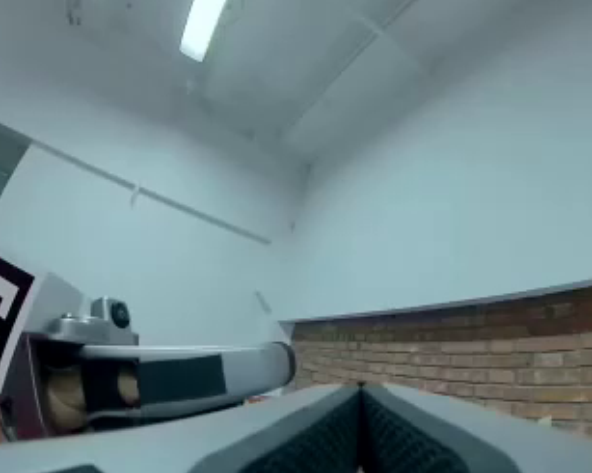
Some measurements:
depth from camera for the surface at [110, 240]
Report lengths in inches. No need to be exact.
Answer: About 88 in from the camera.
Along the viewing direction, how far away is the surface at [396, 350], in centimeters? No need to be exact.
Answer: Maybe 141 cm.
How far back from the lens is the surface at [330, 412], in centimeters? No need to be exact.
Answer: Looks like 9 cm.
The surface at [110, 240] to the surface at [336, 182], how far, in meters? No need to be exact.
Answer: It's about 1.92 m.
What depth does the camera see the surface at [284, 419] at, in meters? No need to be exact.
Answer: It's 0.08 m away.
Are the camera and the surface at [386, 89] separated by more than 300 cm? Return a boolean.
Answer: false
